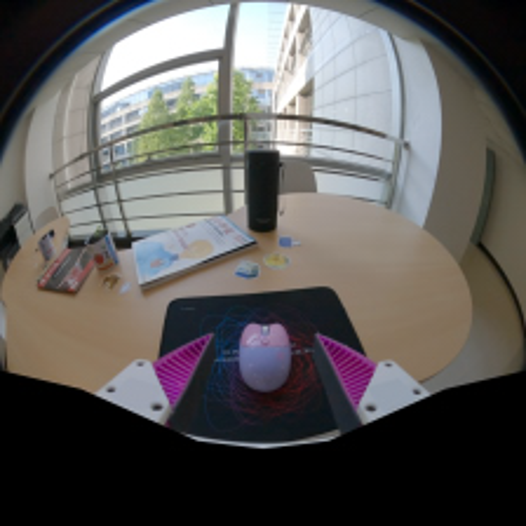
Query: Looking at the picture, what's the actual width of the tumbler?
Result: 0.081 m
Query: Measure the open book at (x=189, y=247) to the tumbler at (x=264, y=189), straight line.
Result: 0.226 m
Query: Tell me how far into the scene the table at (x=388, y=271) sits, measured from the camera.
Result: 0.419 m
Query: Order the tumbler and the mouse by distance to the camera: which is closest?
Result: the mouse
Query: How far apart are the mouse at (x=266, y=358) and the table in real space, point to point?
Result: 0.363 m
